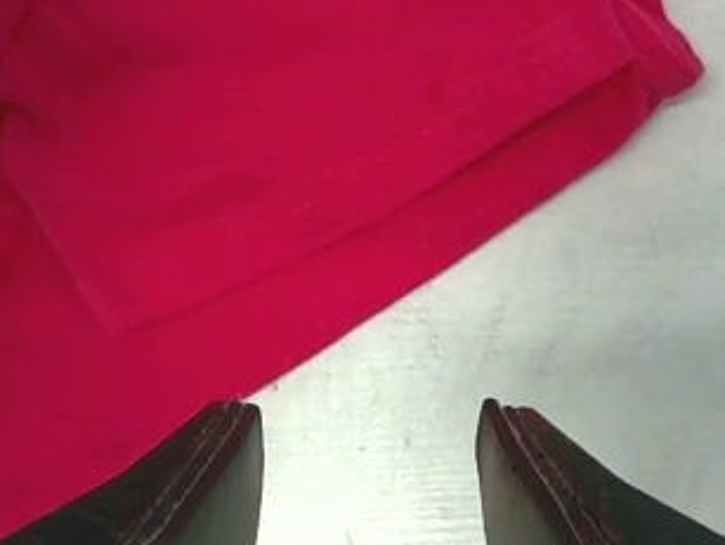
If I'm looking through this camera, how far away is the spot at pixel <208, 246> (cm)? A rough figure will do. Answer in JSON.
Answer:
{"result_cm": 31}
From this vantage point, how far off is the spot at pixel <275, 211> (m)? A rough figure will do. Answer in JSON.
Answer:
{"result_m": 0.31}
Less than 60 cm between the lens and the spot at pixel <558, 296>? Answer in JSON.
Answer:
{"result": true}
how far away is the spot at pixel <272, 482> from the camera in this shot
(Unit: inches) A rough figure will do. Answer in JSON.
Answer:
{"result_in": 13}
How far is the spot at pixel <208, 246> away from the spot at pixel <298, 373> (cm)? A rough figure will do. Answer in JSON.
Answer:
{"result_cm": 5}
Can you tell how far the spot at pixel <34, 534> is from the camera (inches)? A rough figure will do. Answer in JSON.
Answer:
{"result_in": 4}
